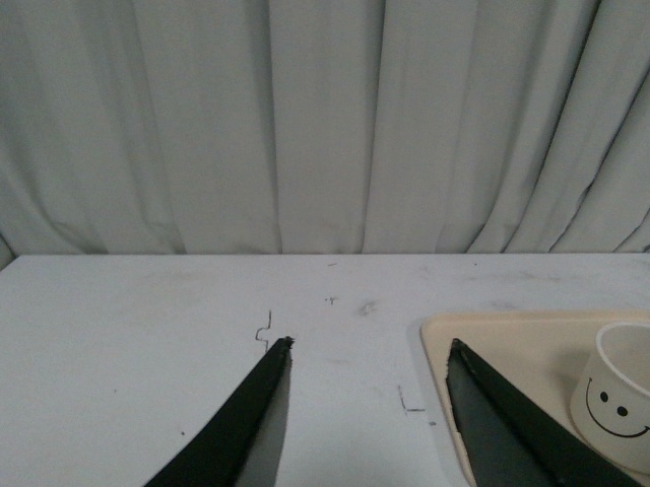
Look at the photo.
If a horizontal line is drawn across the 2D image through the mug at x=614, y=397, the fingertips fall above it.
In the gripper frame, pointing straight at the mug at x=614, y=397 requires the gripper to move down.
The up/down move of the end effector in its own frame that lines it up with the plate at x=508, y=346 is 24.9 cm down.
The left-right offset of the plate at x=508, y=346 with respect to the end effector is 19.6 cm right.
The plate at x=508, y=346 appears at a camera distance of 45.0 cm.
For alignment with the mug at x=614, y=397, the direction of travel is right.
